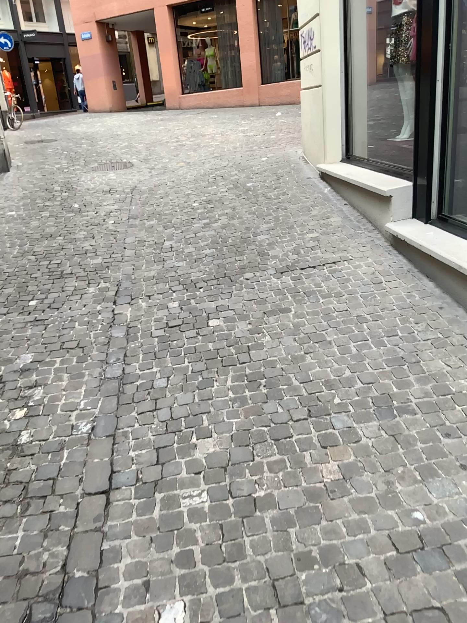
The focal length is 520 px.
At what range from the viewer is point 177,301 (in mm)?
3922

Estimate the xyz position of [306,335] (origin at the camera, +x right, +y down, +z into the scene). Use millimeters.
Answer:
(462, 195, 3248)

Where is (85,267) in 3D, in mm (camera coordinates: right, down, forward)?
(-1350, -339, 4766)

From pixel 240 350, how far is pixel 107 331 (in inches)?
40.6

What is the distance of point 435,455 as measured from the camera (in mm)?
2275

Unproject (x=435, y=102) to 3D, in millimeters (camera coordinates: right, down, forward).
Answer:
(1500, -1496, 3844)

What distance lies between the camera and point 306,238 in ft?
15.6

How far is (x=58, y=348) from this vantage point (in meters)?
3.45

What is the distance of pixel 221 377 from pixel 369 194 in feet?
9.29

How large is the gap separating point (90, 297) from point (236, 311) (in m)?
1.29

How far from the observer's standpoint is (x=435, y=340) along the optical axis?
3.06 metres

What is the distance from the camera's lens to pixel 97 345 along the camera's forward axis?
346cm

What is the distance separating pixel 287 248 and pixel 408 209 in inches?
41.7

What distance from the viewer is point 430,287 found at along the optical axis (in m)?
3.67

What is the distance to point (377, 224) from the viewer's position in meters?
4.68

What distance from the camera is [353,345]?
10.1 ft
